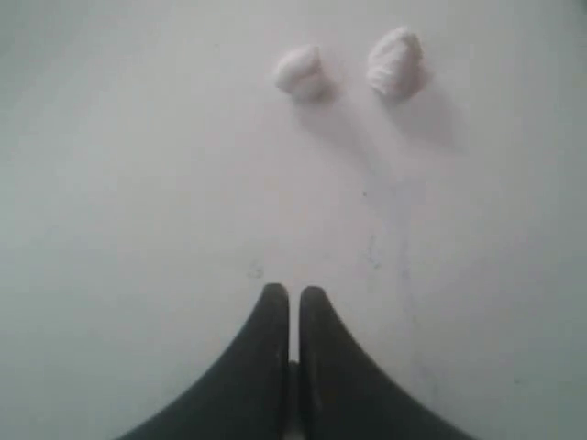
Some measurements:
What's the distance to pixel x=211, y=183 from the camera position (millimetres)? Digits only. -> 193
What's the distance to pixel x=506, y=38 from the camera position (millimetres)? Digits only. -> 174
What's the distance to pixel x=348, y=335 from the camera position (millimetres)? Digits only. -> 92
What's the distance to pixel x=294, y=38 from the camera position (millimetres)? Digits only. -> 187
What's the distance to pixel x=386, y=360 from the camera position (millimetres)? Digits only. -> 184
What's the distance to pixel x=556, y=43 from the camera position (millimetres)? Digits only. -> 172
